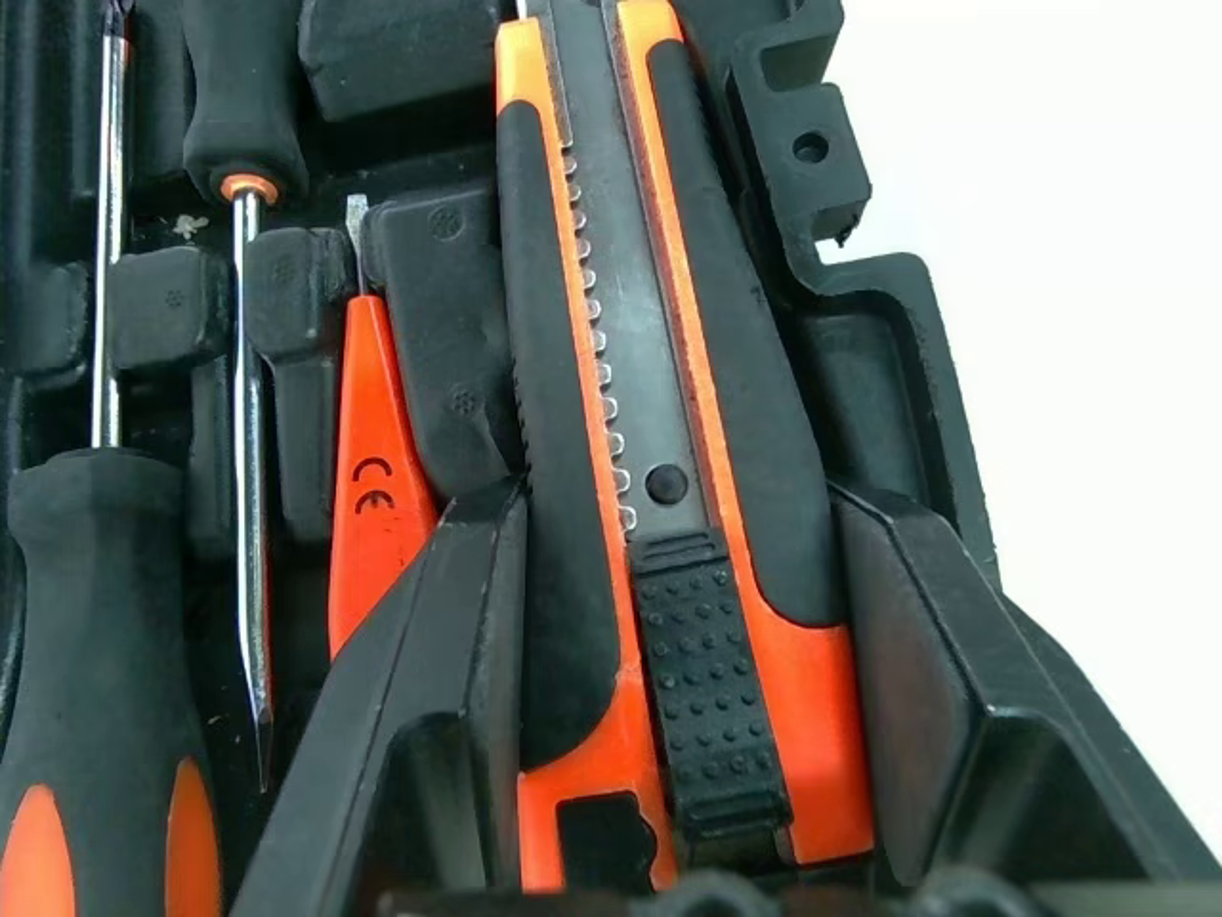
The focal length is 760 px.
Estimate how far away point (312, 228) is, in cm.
11.9
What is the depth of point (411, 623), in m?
0.07
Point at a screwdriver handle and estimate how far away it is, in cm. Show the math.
Location: (239, 39)
Endpoints: (195, 100), (296, 96)
Span in pixels = √((296 − 195)² + (100 − 96)²) = 101 px
True span ≈ 1.6 cm
Distance from the camera = focal length × true span / span in pixels = 760 × 1.6 / 101 = 12.0 cm
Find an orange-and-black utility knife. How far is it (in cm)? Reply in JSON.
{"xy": [690, 692], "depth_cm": 8.8}
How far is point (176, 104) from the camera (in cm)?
13.4
